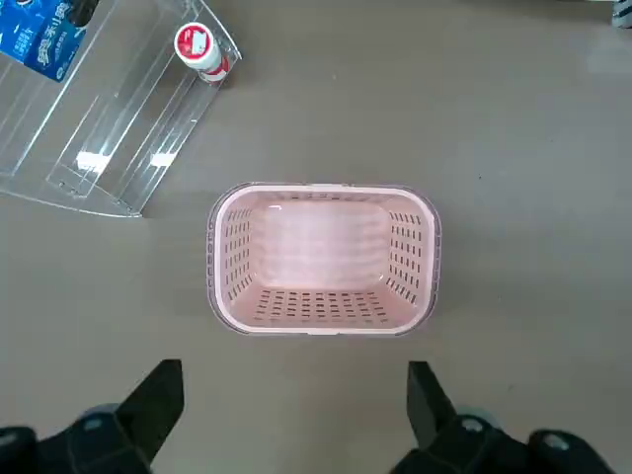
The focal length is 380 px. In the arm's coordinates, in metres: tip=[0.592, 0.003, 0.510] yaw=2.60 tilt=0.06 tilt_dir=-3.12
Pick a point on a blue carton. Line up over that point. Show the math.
Blue carton: at (42, 38)
Spot straight below the gripper: (302, 244)
Offset right in the picture ≈ -0.257 m
Offset up in the picture ≈ 0.235 m
Picture right, in the arm's axes = (cos(yaw), sin(yaw)) = (cos(2.60), sin(2.60)) = (-0.857, 0.516)
Picture up, in the arm's axes = (-sin(yaw), cos(yaw)) = (-0.516, -0.857)
Move = offset right × picture right + offset up × picture up = -0.257 × (-0.857, 0.516) + 0.235 × (-0.516, -0.857) = (0.099, -0.334) m
Target = tip + move = (0.592, 0.003) + (0.099, -0.334) = (0.691, -0.331) m
Length of the move = √(0.099² + (-0.334)²) = 0.348 m
Lined up already (within 0.02 m)? 0.348 ≥ 0.02, so no
